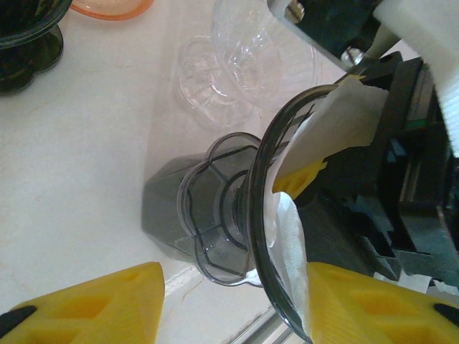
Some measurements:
If you rotated this photo by 180 degrees, would the filter at (344,118) be the higher of the two, compared with the dripper at (261,193)?
Answer:
no
Scanning the photo from right to left, which object comes up first: the dripper at (261,193) or the filter at (344,118)?
Answer:
the filter
Is it true that the filter at (344,118) is anywhere but the left half of the image?
Answer:
yes
